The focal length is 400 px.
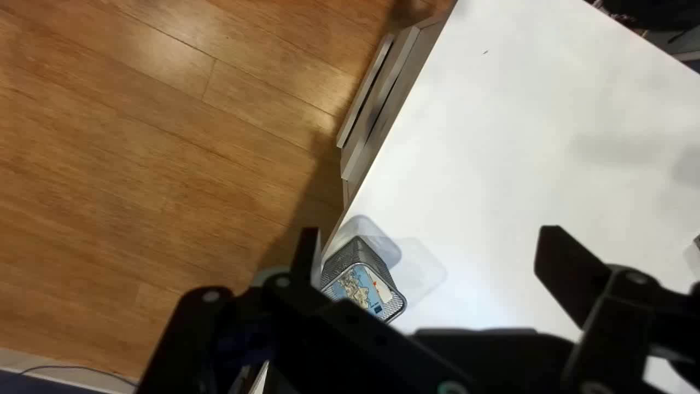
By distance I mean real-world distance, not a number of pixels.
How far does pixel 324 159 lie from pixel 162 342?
53.16 inches

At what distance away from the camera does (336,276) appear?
56.0cm

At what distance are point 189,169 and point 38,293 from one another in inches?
31.02

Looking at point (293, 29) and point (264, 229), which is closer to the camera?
point (293, 29)

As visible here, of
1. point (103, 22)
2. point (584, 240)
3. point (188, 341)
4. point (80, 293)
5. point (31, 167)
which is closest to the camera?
point (188, 341)

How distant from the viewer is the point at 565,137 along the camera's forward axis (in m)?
0.560

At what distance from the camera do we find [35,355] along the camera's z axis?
1.604 m

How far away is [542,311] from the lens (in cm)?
64.4

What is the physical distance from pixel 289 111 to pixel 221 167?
1.023ft

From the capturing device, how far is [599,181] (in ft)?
1.900

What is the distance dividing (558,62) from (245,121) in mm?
1055

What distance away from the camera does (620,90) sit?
54.2cm

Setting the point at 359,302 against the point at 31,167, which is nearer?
the point at 359,302

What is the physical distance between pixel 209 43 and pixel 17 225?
969 millimetres

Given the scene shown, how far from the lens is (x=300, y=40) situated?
4.257ft

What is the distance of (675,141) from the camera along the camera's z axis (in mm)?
564

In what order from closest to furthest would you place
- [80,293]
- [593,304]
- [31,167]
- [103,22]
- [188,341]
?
[188,341]
[593,304]
[103,22]
[31,167]
[80,293]

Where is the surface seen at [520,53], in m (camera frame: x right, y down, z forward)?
(0.219, -0.190, 0.526)

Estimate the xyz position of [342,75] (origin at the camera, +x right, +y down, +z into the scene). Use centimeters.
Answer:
(-3.7, -41.3, 134.3)

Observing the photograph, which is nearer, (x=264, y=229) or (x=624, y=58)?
(x=624, y=58)

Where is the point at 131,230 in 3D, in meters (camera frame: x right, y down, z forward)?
(-0.812, 0.114, 1.472)

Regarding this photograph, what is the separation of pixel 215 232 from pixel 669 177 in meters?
1.338

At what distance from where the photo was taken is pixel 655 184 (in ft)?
1.913
